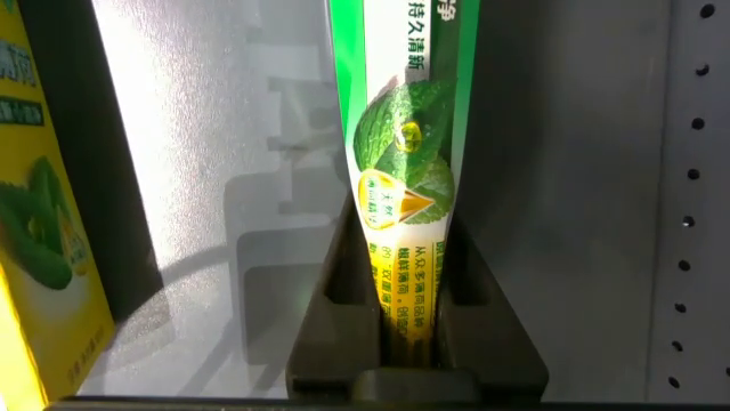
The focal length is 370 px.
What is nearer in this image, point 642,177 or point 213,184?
point 213,184

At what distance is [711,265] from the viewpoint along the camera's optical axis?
169 millimetres

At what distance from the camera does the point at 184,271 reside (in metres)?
0.132

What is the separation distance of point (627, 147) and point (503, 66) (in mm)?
78

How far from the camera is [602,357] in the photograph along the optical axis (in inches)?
7.96

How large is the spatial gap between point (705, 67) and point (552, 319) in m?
0.130

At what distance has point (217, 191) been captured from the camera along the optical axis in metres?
0.128

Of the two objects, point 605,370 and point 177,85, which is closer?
point 177,85

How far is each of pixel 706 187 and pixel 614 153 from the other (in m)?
0.040

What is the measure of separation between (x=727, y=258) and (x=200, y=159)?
0.737ft

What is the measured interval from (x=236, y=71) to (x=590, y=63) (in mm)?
146

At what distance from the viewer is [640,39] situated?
162 mm

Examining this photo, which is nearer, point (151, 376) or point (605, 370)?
point (151, 376)

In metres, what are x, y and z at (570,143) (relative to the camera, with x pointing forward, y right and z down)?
(0.166, 0.093, -0.027)

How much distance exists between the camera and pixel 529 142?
0.161 meters

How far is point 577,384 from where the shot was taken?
0.673 ft

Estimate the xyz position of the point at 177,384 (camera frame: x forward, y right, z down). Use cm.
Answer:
(13.8, -7.1, 6.8)

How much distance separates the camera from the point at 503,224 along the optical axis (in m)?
0.169

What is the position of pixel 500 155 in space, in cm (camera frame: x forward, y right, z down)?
(15.9, 5.8, -2.1)

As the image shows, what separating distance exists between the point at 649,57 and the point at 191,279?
21.5 centimetres

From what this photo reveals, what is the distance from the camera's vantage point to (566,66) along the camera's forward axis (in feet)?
0.513
